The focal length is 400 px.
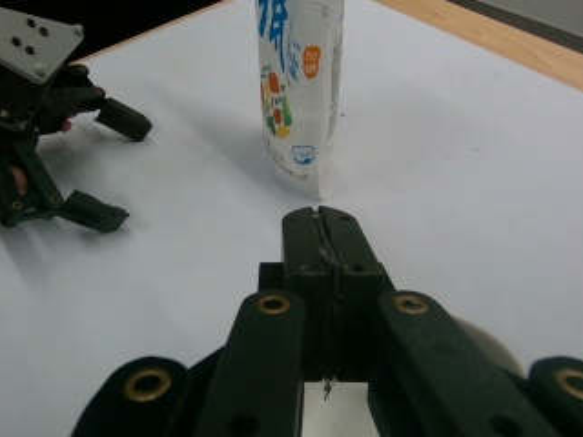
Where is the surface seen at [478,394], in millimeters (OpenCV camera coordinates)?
(24, 23, 52)

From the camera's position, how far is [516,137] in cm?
32.5

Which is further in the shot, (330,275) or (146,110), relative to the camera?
(146,110)

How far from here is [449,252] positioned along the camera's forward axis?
26.3 cm

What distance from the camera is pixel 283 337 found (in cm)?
6.3

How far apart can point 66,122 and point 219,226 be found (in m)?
0.153

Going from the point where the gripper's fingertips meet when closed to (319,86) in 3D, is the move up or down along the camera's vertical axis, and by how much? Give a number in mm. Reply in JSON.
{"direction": "up", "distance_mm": 78}

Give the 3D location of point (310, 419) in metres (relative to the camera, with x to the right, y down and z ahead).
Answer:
(0.010, 0.104, 0.205)

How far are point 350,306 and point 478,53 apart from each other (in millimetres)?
409

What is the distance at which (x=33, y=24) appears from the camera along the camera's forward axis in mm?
225

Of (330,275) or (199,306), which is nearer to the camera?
(330,275)

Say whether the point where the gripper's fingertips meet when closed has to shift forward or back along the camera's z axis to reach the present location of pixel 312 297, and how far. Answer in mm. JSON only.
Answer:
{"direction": "back", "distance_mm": 33}

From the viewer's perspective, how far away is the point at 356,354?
3.18 inches

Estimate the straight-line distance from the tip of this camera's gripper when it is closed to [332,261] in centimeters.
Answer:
2.8

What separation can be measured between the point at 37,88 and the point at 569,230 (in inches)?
13.76

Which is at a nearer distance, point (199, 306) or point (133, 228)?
point (199, 306)

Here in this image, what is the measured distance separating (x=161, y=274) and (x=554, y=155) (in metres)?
0.308

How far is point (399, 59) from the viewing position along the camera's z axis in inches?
15.68

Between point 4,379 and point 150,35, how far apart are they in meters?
0.378

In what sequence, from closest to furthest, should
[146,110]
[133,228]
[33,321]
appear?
[33,321]
[133,228]
[146,110]

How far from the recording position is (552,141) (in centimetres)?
32.1

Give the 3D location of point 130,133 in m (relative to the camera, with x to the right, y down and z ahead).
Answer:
(-0.136, -0.071, 0.330)

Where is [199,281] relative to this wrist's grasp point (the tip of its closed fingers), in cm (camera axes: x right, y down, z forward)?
(-6.6, 3.4, 14.3)

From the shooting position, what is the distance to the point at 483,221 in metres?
0.276

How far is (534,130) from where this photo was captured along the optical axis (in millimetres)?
330

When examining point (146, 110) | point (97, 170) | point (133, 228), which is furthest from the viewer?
point (146, 110)

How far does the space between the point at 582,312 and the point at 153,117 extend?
0.353m
